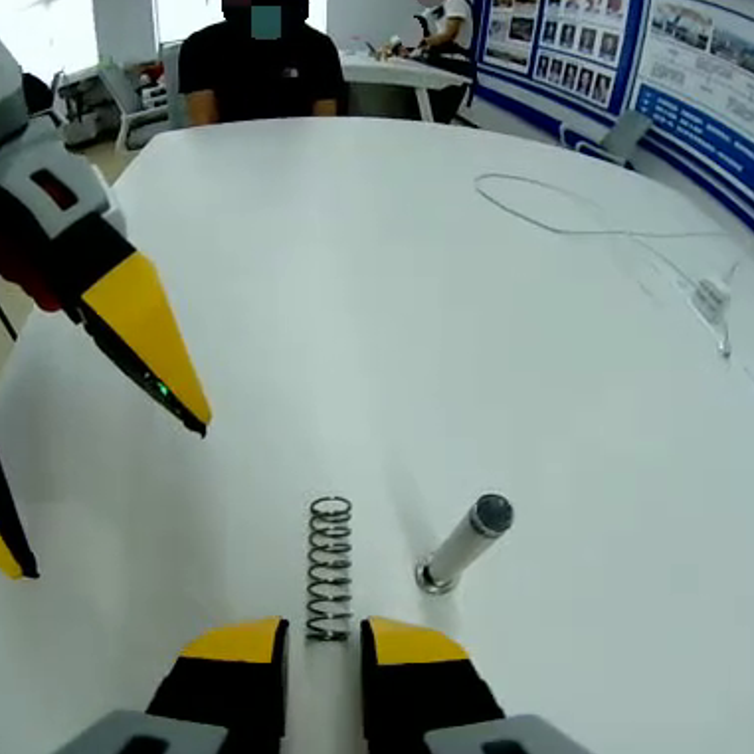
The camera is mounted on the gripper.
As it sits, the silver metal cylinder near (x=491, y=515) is 5.9 cm tall.
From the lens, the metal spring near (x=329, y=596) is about 13.9 cm away.
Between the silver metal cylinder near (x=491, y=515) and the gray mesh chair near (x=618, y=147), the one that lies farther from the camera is the gray mesh chair.
